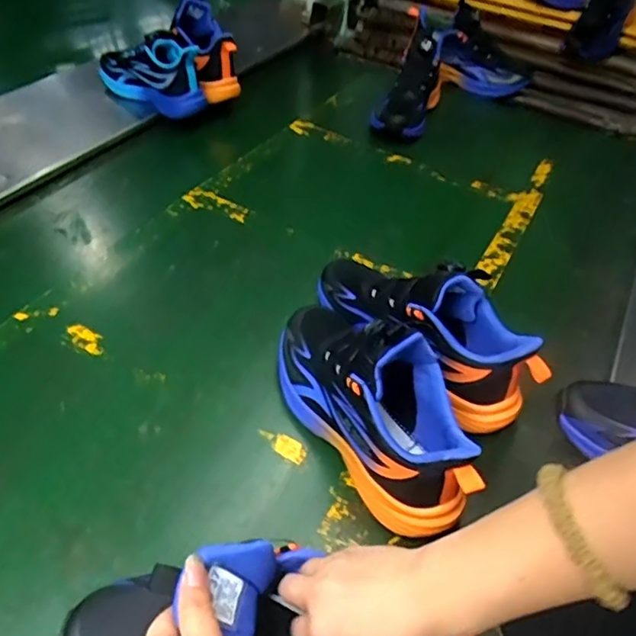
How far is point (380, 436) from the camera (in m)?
0.486
